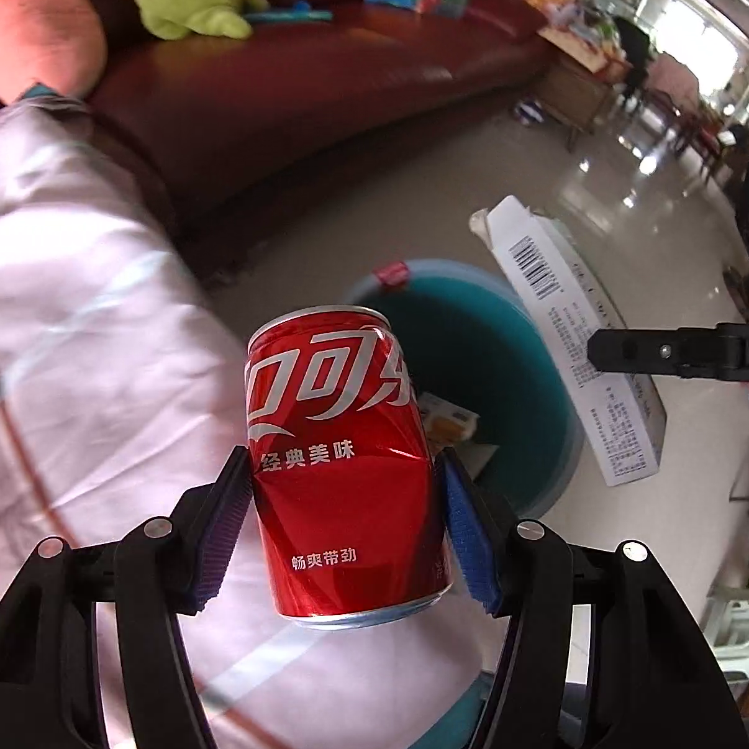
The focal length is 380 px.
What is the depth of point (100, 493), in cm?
15.0
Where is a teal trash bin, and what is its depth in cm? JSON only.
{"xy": [483, 355], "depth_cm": 39.1}
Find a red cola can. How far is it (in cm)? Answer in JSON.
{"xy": [336, 454], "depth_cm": 10.1}
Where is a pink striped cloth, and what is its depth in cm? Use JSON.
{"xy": [30, 330], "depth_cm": 17.8}
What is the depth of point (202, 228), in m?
0.529
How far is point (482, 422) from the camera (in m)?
0.417
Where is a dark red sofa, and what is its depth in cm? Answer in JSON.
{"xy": [290, 81], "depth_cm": 49.2}
